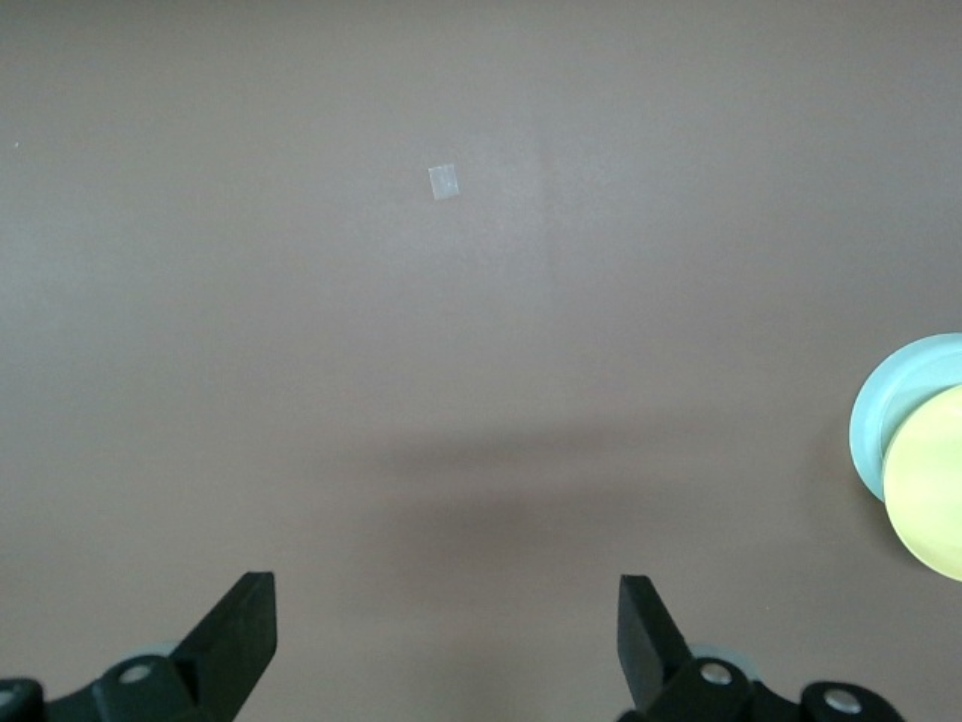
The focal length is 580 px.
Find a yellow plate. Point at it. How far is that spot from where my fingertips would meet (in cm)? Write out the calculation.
Where the fingertips would meet: at (449, 587), depth ≈ 16.4 cm
Yellow plate: at (923, 458), depth ≈ 48.6 cm
Ahead = object depth - fingertip depth = 48.6 - 16.4 = 32.2 cm
Right of the fingertips ≈ 37.9 cm
Down from the fingertips ≈ 1.4 cm
Total distance = √(ahead² + right² + down²) = √(32.2² + 37.9² + 1.4²) = 49.8 cm
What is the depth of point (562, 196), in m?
0.54
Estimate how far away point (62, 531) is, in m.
0.61
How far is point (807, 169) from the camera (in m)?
0.52
